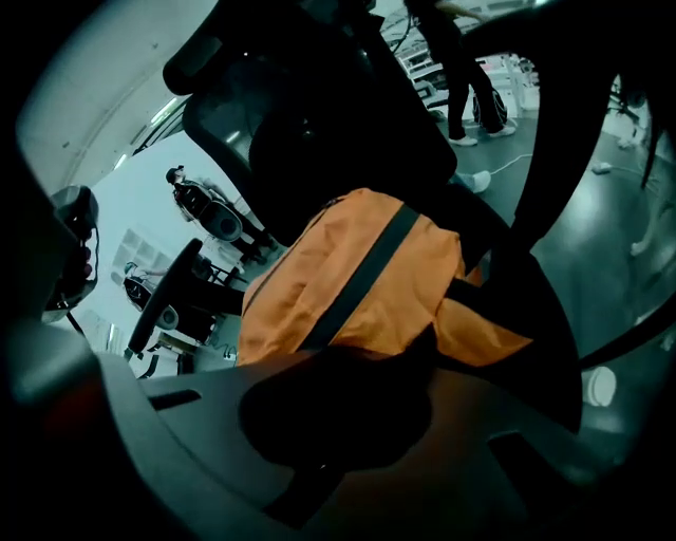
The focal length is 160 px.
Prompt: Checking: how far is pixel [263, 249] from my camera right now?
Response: 1.95 m

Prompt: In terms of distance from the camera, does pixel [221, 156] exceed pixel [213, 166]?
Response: Nope

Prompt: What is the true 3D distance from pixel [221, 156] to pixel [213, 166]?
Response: 2.46 m

